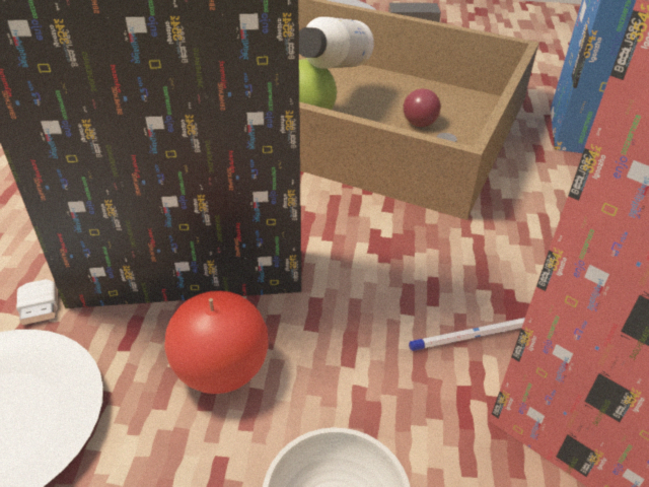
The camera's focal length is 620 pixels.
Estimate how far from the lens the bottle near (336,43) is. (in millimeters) Approx. 638 mm
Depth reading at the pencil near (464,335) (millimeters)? Approx. 483 mm
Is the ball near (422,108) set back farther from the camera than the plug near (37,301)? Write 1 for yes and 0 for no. 1
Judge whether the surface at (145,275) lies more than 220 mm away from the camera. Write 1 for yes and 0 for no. 1
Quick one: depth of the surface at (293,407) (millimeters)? Approx. 440 mm
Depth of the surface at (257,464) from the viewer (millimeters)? Approx. 408 mm
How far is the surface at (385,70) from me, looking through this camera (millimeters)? Approx. 819 mm
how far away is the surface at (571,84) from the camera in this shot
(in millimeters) Approx. 653 mm
